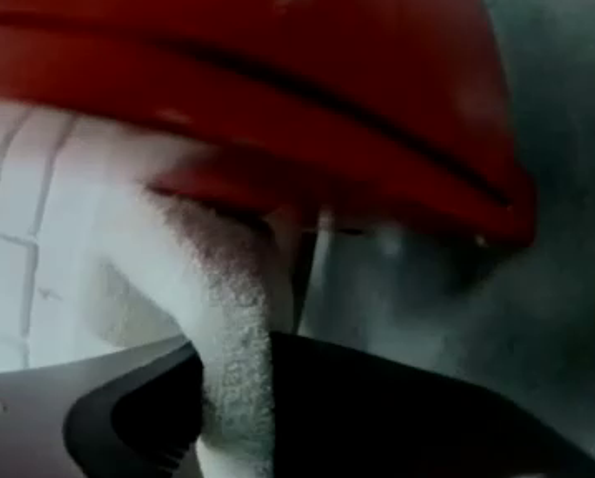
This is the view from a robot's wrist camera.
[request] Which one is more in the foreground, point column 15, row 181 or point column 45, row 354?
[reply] point column 15, row 181
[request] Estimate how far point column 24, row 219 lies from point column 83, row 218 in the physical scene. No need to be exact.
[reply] about 7 cm
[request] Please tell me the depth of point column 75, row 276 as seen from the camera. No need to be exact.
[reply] about 20 cm
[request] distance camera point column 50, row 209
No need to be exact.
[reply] about 18 cm
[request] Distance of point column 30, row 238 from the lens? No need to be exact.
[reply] about 17 cm
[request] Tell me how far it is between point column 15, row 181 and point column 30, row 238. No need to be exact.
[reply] about 6 cm
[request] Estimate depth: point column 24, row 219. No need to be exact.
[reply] about 17 cm
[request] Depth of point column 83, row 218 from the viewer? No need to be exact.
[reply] about 19 cm
